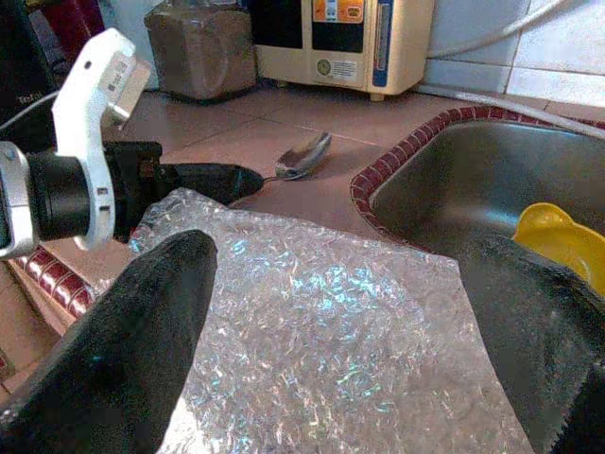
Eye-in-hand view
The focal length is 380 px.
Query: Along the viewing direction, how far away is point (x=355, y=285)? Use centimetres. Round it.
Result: 15 cm
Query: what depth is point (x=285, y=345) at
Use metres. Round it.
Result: 0.15 m
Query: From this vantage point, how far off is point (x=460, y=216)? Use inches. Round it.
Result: 20 in
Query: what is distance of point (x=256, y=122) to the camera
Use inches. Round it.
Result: 18 in
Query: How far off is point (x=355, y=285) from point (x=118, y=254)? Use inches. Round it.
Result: 7 in
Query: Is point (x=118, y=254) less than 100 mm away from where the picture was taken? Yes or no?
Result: no
